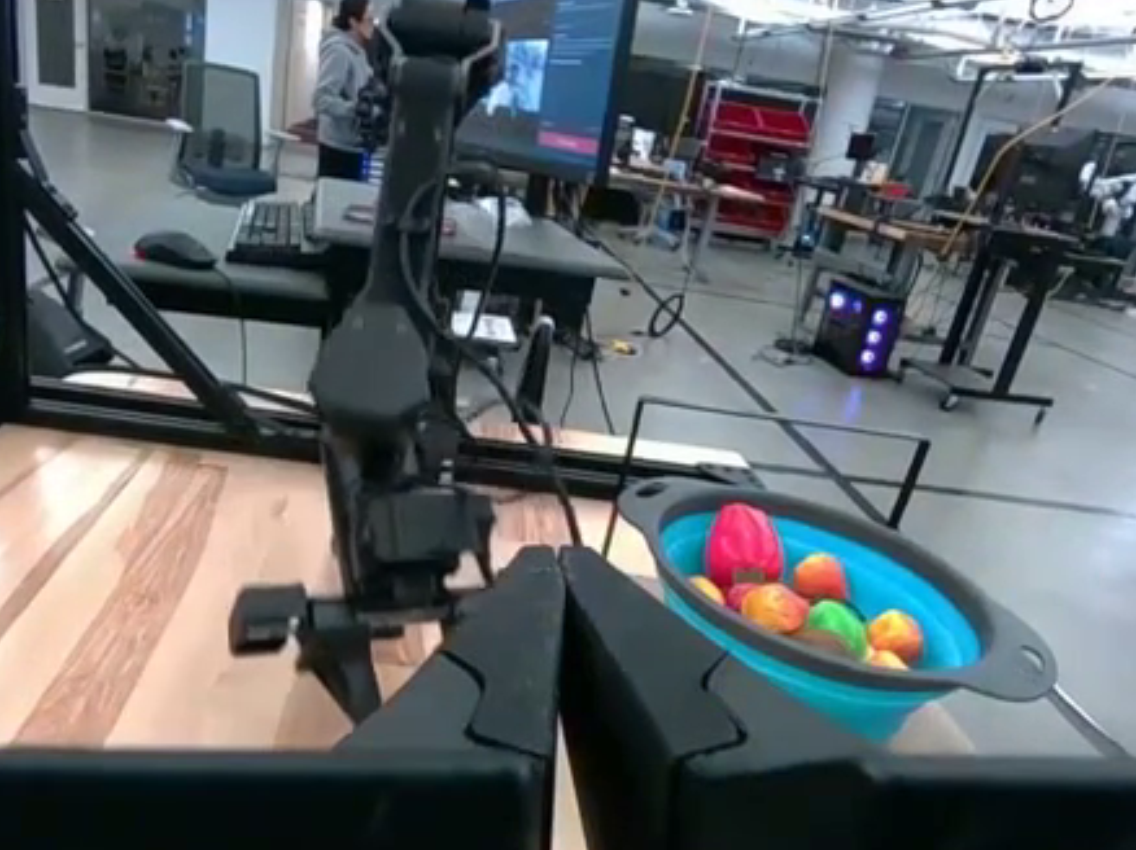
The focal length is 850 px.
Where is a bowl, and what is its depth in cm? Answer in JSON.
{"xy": [986, 656], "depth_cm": 42.5}
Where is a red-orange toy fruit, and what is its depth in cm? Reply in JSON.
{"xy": [774, 605], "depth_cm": 46.4}
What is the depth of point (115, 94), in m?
4.713
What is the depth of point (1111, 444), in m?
4.235
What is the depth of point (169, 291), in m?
1.123
